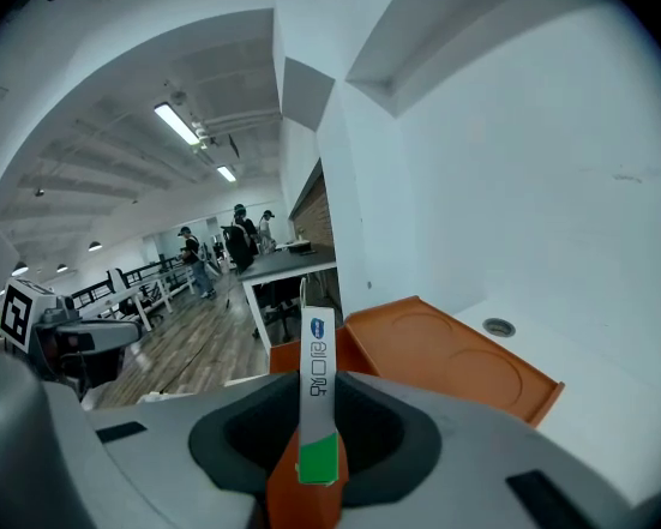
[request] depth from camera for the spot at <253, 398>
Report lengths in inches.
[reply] 2.4 inches
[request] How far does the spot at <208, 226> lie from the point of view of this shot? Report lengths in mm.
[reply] 4670 millimetres
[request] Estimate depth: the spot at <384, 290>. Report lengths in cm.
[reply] 66.8 centimetres
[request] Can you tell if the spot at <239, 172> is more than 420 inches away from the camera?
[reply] No
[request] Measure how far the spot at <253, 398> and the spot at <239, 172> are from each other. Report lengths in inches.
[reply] 236.0 inches
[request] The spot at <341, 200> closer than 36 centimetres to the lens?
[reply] No
